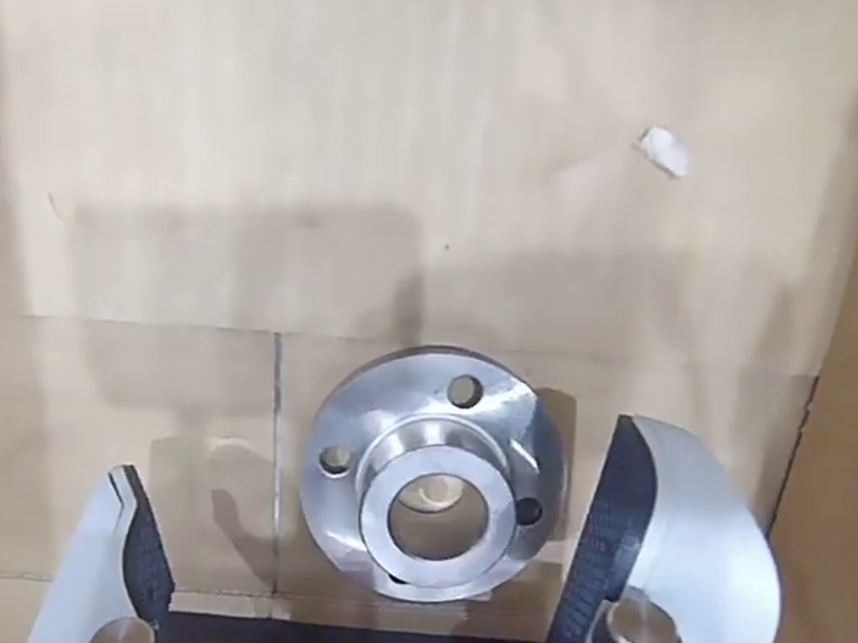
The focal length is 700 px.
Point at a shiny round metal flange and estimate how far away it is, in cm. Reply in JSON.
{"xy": [435, 461], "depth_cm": 13.6}
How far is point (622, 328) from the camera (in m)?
0.142
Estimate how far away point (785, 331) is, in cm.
14.0
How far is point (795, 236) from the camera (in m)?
0.133
